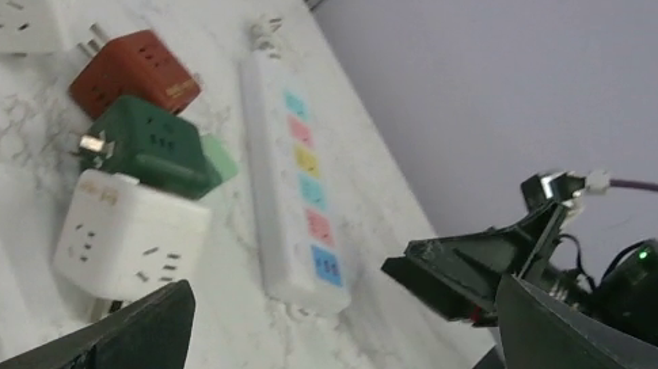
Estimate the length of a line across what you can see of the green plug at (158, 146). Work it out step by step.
True size ~ 7.3 cm
Endpoints: (91, 128), (209, 160)
Size in pixels = sqrt((209 - 91)**2 + (160 - 128)**2) = 122 px
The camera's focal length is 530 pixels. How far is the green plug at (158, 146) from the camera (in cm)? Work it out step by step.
Depth = focal length * true size / size in pixels = 530 * 7.3 / 122 = 31.7 cm
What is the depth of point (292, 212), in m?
0.456
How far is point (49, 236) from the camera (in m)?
0.296
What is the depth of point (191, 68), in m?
0.509
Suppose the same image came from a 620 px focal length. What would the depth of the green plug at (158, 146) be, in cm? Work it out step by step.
Depth = focal length * true size / size in pixels = 620 * 7.3 / 122 = 37.1 cm
